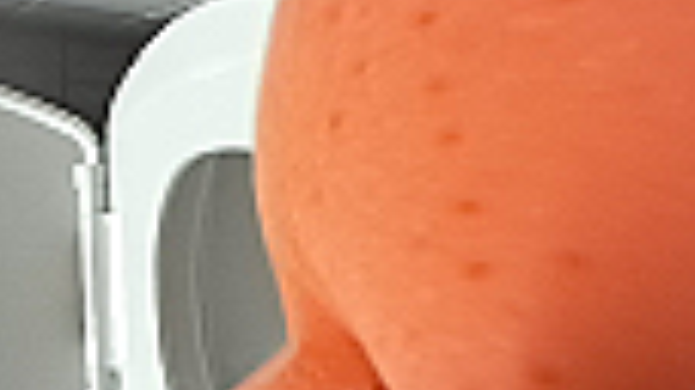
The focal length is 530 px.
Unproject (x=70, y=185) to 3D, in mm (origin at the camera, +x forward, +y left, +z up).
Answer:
(446, 225, 8)

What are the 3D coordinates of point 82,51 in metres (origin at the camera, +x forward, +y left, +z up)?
(0.675, 0.328, 0.178)

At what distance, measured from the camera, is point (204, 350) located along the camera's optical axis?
43.2cm

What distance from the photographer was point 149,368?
41.0cm

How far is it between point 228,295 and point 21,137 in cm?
20.4

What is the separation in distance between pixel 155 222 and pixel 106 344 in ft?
0.419

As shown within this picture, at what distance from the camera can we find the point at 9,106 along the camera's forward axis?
41.8 cm

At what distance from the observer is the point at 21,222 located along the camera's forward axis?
434 mm

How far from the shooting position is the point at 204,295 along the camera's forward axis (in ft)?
1.426

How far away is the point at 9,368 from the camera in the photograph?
433 millimetres

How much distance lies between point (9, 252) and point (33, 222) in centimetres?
2.9

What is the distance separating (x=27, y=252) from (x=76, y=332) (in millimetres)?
75

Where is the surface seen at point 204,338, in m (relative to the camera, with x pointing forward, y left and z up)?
(0.434, 0.114, -0.115)

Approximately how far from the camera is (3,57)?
636mm

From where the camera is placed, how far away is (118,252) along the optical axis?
17.03 inches

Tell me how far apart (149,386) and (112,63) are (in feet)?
1.458

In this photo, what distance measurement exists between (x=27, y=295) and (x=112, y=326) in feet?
0.231

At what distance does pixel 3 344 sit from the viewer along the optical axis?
0.432 m
